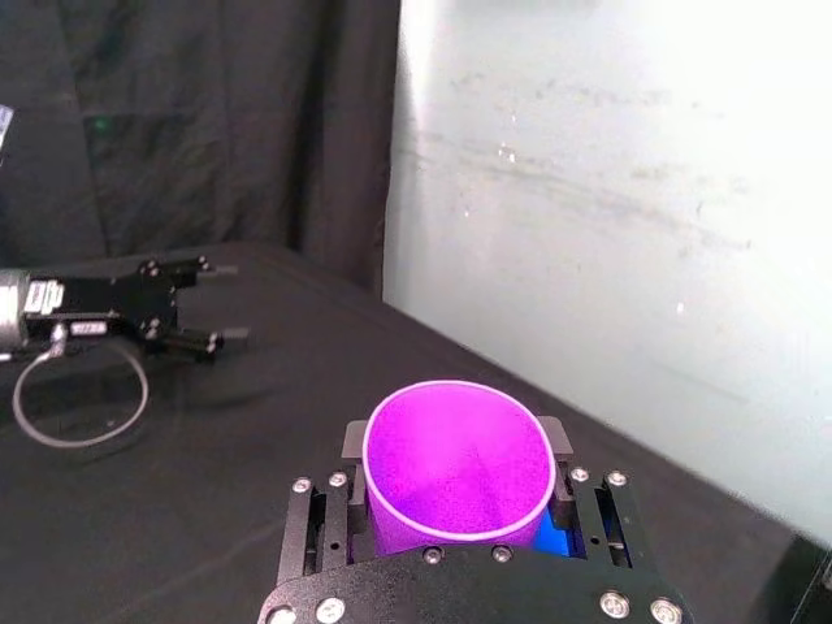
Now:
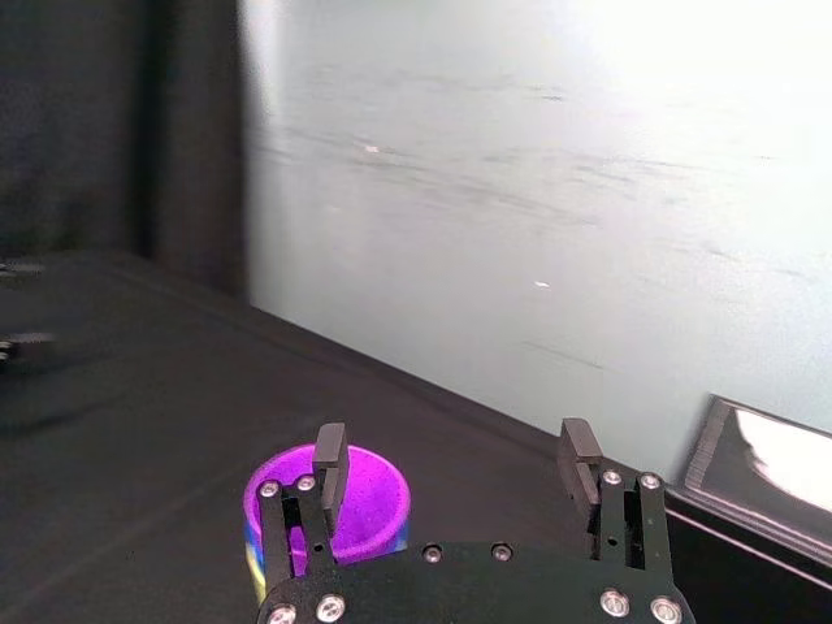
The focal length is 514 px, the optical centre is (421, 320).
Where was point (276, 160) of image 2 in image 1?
[416, 163]
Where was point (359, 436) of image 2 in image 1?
hidden
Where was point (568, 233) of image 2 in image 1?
[717, 257]
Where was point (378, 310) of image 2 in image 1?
[504, 315]
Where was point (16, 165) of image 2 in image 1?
[203, 168]
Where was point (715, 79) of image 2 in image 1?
out of view
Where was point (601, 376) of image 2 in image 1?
[739, 409]
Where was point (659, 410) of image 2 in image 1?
[806, 453]
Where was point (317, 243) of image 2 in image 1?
[449, 245]
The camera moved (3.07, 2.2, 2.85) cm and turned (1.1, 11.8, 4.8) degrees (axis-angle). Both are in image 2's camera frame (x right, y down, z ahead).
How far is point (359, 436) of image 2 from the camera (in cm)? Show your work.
In image 1: hidden, so can't triangulate
Depth ~ 41.7 cm
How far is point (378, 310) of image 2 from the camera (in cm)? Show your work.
In image 1: (504, 315)
Lens distortion: small
Without the rotation = (504, 315) rotated by (-1.1, -11.8, -4.8) degrees = (397, 322)
Parallax in x = 397 - 378 = 19 px
Pixels from centre = 397 - 421 = -24 px
Depth = (focal length * move right - pixels from centre * move ahead) / parallax = (514 * 3.07 - (-24) * 2.85) / 19 = (1577.98 - (-68.4)) / 19 = 1646.38 / 19 = 86.7 cm
